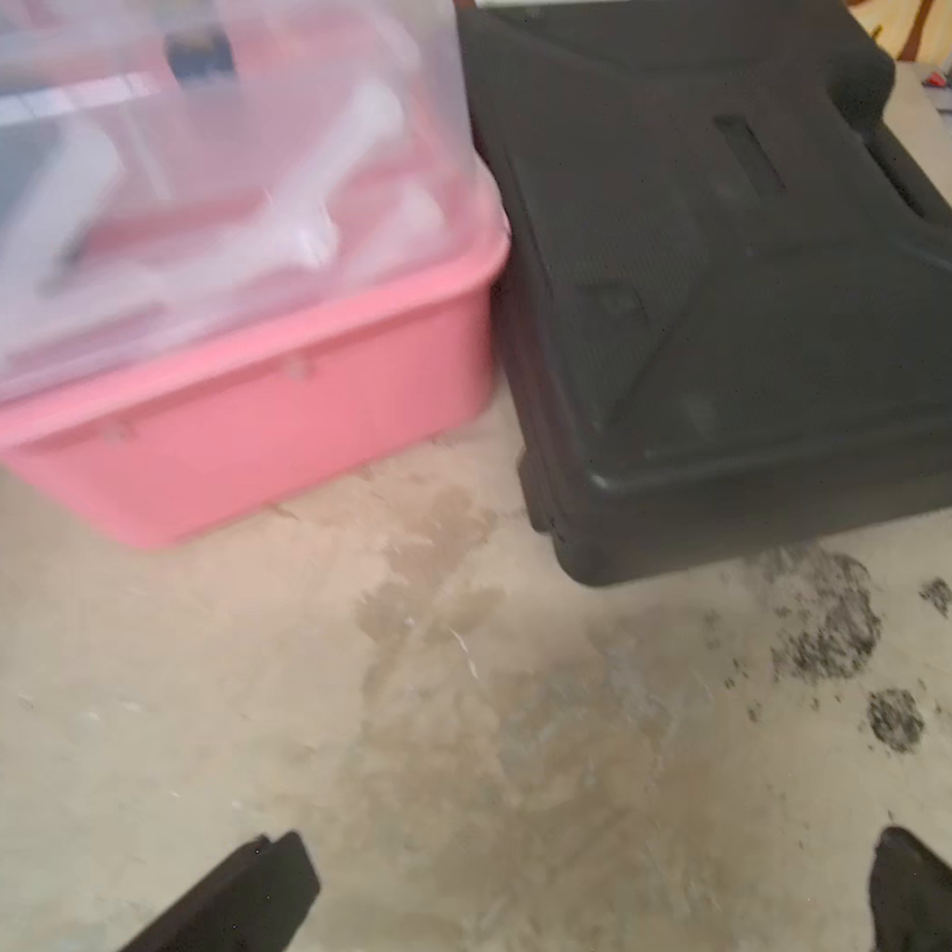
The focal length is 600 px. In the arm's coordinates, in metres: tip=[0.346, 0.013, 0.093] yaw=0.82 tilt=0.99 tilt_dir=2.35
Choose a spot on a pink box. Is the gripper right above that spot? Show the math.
Pink box: pixel (237, 417)
Going straight down, the gripper lands at: (551, 887)
Gap right in the picture ≈ -0.093 m
Gap up in the picture ≈ 0.106 m
Picture right, in the arm's axes = (cos(yaw), sin(yaw)) = (cos(0.82), sin(0.82)) = (0.682, 0.731)
Picture up, in the arm's axes = (-sin(yaw), cos(yaw)) = (-0.731, 0.682)
Move = gap right × picture right + gap up × picture up = -0.093 × (0.682, 0.731) + 0.106 × (-0.731, 0.682) = (-0.141, 0.004) m
Target = tip + move = (0.346, 0.013) + (-0.141, 0.004) = (0.205, 0.017) m
Length of the move = √((-0.141)² + 0.004²) = 0.141 m
Lined up (within 0.02 m)? 0.141 ≥ 0.02, so no
